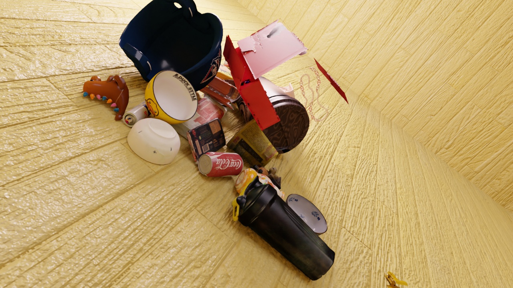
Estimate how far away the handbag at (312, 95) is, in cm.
122.0
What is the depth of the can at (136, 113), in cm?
79.8
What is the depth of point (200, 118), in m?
0.93
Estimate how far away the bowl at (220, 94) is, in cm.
109.9
